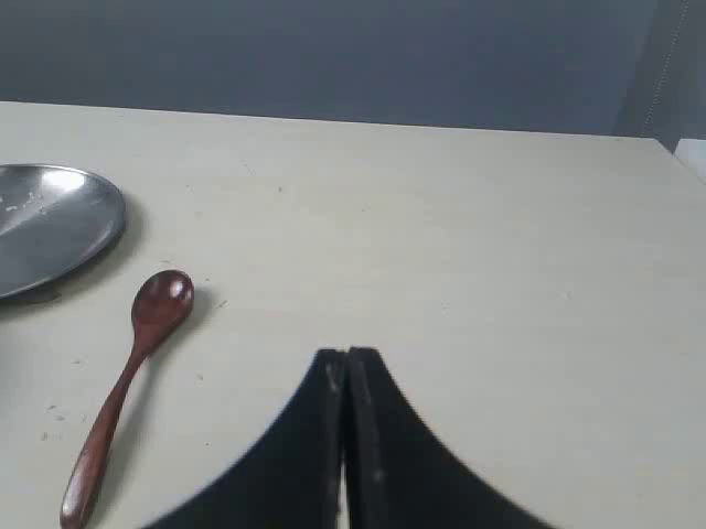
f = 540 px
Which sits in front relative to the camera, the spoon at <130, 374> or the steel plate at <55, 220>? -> spoon
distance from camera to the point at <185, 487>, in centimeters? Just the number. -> 27.5
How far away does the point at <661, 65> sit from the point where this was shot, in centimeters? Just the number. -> 85.9
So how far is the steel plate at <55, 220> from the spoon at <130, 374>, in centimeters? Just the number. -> 20.4
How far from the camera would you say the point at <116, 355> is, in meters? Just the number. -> 0.344
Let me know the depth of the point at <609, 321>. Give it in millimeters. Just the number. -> 391
